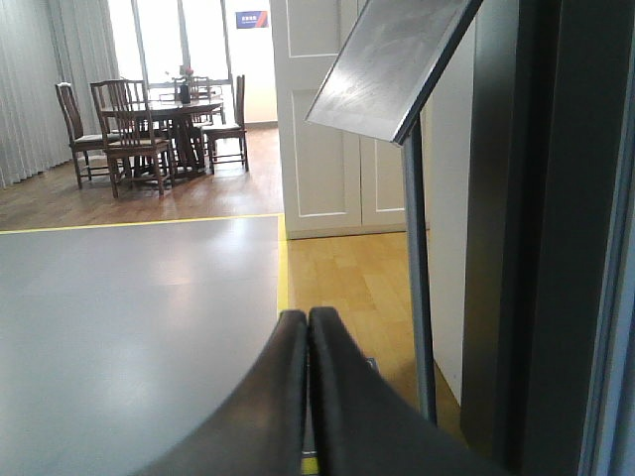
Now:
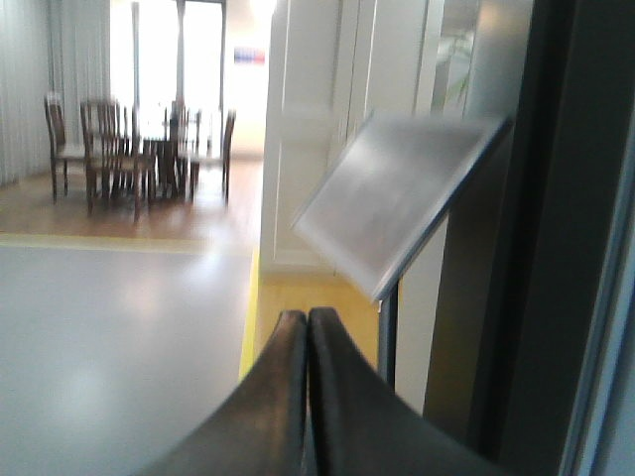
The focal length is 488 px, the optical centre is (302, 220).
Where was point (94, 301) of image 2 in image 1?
[129, 270]
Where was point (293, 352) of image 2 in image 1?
on the gripper
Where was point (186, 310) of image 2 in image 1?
[218, 269]
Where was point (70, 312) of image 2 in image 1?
[108, 282]
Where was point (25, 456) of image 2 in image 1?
[79, 411]
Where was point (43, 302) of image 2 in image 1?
[80, 276]
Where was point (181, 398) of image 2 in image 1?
[223, 345]
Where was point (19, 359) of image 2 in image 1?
[64, 327]
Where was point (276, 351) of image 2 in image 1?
on the gripper
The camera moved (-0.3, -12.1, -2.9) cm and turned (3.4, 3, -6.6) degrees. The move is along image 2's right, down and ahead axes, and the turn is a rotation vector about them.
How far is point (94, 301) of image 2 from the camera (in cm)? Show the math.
Match in image 1: (129, 270)
Lens distortion: small
Without the rotation = (129, 270) rotated by (-3.4, -3, 6.6) degrees = (92, 278)
Disparity in y = 278 - 301 = -23 px
Pixels from centre = 278 - 220 = 58 px
Depth = (focal length * move down - pixels from centre * move ahead) / disparity = (488 * (-12.1) - 58 * (-2.9)) / (-23) = (-5904.8 - (-168.2)) / (-23) = -5736.6 / (-23) = 249.4 cm
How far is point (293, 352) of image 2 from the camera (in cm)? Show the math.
Match in image 1: it moves with the camera, so can't triangulate
Depth by eye ≈ 9.4 cm
